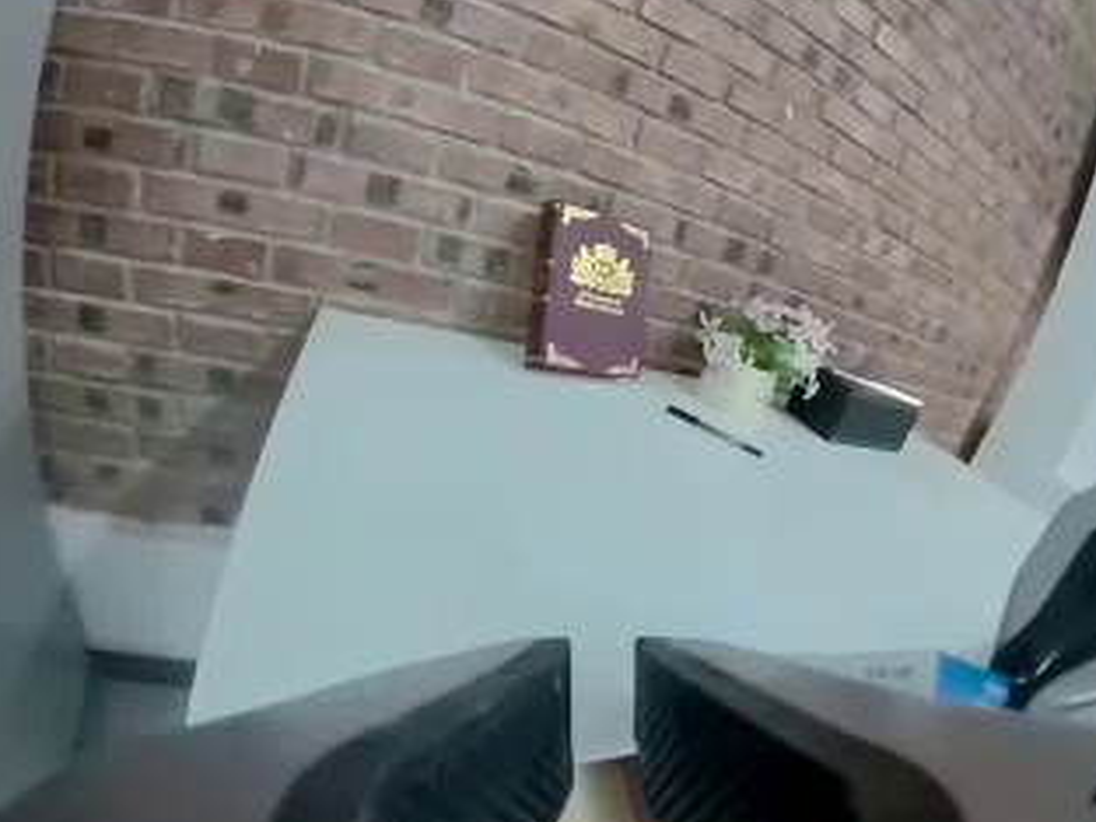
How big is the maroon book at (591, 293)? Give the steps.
Real size ≈ 21.2 cm
Edge pixels: (583, 370), (601, 214)
Size in pixels = √((601 − 583)² + (370 − 214)²) = 157 px
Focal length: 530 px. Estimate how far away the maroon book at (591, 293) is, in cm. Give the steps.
Depth = focal length × real size ÷ size in pixels = 530 × 21.2 ÷ 157 = 71.6 cm
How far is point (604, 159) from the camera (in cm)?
71.0
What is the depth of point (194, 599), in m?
0.70
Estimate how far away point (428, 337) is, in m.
0.68
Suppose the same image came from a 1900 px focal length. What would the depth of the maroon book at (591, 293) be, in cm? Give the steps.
Depth = focal length × real size ÷ size in pixels = 1900 × 21.2 ÷ 157 = 256.6 cm
